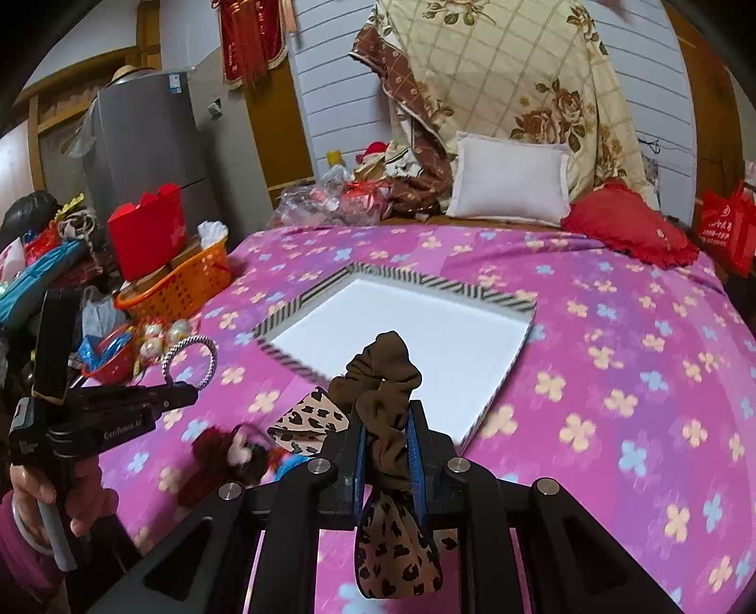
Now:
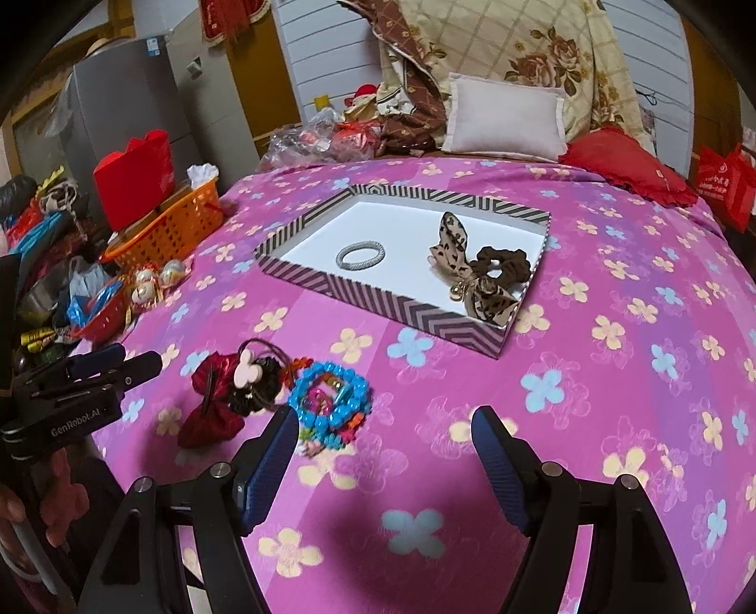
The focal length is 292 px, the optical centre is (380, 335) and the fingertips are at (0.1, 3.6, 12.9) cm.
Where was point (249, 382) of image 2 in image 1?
[239, 463]
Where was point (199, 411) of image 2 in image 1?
[197, 477]
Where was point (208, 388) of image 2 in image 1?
[205, 458]
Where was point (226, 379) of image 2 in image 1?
[221, 453]
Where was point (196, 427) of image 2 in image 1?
[195, 490]
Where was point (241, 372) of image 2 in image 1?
[233, 452]
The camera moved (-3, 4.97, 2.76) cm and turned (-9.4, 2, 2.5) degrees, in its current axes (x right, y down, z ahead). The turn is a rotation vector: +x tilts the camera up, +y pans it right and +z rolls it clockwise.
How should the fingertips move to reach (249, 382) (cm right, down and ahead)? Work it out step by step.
Same point in image 1: (239, 463)
Lens distortion: too large to triangulate
Depth by eye: about 22.8 cm
Right of the camera: about -11.2 cm
Down from the camera: about 4.0 cm
From the fingertips = (right, down, depth) - fingertips = (-11.2, 4.0, 22.8) - (0.1, 3.6, 12.9) = (-11.3, 0.4, 9.9) cm
Between the fingers? no
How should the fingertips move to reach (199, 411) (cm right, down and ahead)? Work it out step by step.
Same point in image 1: (197, 477)
Lens distortion: too large to triangulate
Depth by eye: about 21.9 cm
Right of the camera: about -16.3 cm
Down from the camera: about 6.8 cm
From the fingertips = (right, down, depth) - fingertips = (-16.3, 6.8, 21.9) - (0.1, 3.6, 12.9) = (-16.4, 3.2, 9.0) cm
Between the fingers? no
